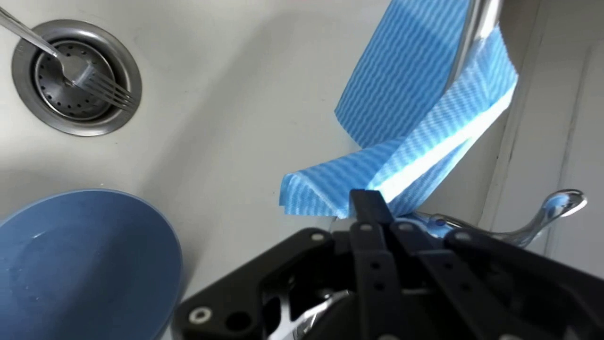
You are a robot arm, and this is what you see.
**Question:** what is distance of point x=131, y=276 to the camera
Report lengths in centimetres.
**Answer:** Roughly 36.1 cm

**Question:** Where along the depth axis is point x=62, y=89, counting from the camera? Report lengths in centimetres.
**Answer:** Roughly 34.3 cm

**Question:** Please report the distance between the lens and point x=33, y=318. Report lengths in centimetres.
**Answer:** Roughly 32.1 cm

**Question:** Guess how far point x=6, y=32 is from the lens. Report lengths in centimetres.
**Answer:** Roughly 30.3 cm

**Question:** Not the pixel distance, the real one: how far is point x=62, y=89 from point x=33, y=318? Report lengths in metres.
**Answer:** Roughly 0.218 m

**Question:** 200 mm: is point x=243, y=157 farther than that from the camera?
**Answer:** Yes

